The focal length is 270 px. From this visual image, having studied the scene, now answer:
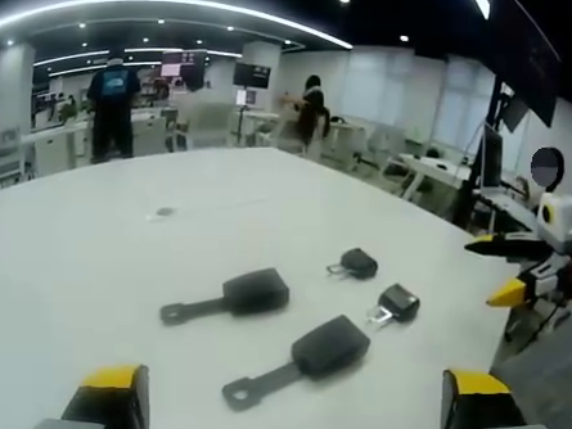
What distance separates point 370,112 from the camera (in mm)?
4954

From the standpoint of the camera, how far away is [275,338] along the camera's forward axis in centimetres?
27.6

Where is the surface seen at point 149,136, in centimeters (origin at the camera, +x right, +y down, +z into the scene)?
(-158.9, -94.3, 281.9)

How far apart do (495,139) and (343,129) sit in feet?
12.258

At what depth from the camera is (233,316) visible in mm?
297

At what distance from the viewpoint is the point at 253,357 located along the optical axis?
24.6 cm

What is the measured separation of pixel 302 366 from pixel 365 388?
0.229 ft

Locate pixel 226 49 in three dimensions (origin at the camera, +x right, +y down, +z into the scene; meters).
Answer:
(-1.358, -3.851, 5.351)

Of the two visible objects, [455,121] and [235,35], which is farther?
[235,35]

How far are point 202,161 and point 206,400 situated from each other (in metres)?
0.883

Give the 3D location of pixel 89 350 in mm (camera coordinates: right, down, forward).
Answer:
(-207, 134, 201)

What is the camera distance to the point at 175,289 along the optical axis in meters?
0.319

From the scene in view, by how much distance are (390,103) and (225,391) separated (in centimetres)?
540.5

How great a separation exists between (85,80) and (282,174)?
508.9 cm

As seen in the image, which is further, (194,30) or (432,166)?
(194,30)

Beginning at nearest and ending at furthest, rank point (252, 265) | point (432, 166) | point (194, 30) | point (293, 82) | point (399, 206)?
point (252, 265), point (399, 206), point (432, 166), point (194, 30), point (293, 82)

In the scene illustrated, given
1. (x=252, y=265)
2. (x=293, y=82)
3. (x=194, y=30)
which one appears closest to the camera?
(x=252, y=265)

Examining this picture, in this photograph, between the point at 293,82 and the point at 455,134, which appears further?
the point at 293,82

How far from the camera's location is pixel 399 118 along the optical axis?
457.5 centimetres

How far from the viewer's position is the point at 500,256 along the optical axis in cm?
30.3

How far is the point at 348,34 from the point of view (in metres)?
4.560

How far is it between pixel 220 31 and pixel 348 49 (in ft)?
9.002

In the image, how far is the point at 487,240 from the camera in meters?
0.313
